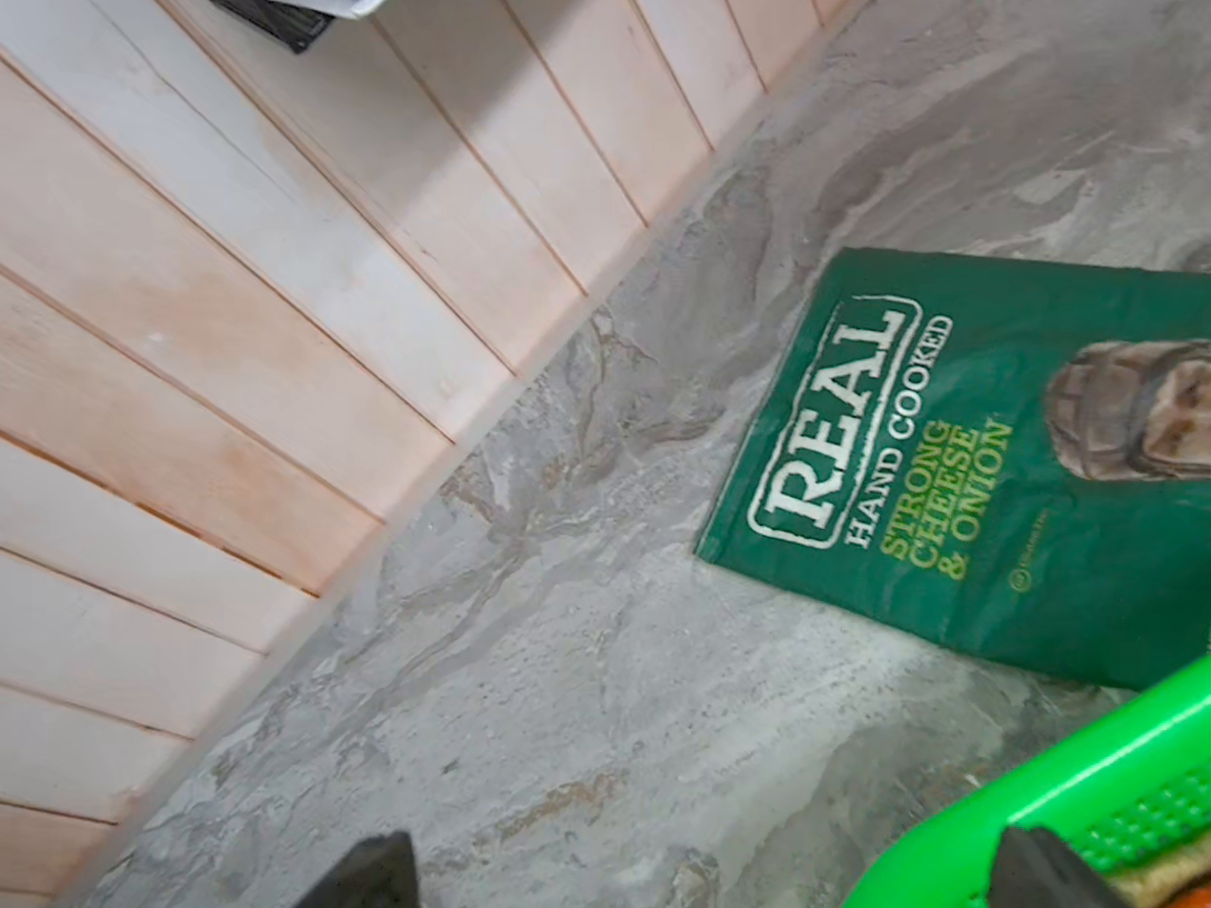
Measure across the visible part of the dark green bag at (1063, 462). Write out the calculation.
Physical size ≈ 18.1 cm
Opposite edges: (1053, 674), (1073, 266)
Apparent size = √((1073 - 1053)² + (674 - 266)²) = 408 px
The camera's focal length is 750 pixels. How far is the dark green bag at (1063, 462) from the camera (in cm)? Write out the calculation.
Depth = focal length × physical size / apparent size = 750 × 18.1 / 408 = 33.3 cm
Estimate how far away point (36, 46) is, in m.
0.33
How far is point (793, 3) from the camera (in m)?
0.56
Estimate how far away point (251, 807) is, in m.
0.42
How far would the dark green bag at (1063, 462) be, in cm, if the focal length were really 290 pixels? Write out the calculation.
Depth = focal length × physical size / apparent size = 290 × 18.1 / 408 = 12.9 cm
